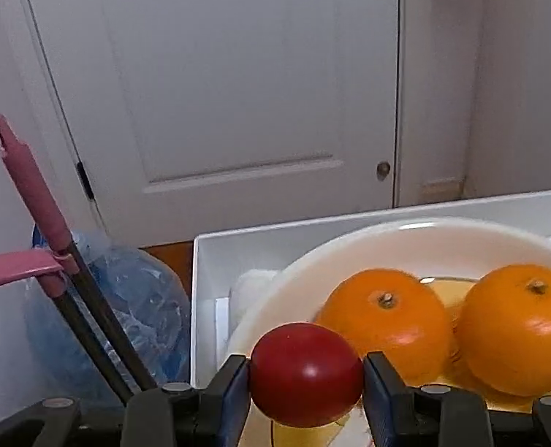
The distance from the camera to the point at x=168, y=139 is 123.5 centimetres.
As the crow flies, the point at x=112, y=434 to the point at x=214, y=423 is 2.2 centimetres.
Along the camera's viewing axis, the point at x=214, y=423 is 10.6 centimetres out.
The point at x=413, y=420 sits 10.3 centimetres from the camera.
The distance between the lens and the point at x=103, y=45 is 106.6 centimetres.
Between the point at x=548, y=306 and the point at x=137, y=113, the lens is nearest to the point at x=548, y=306.
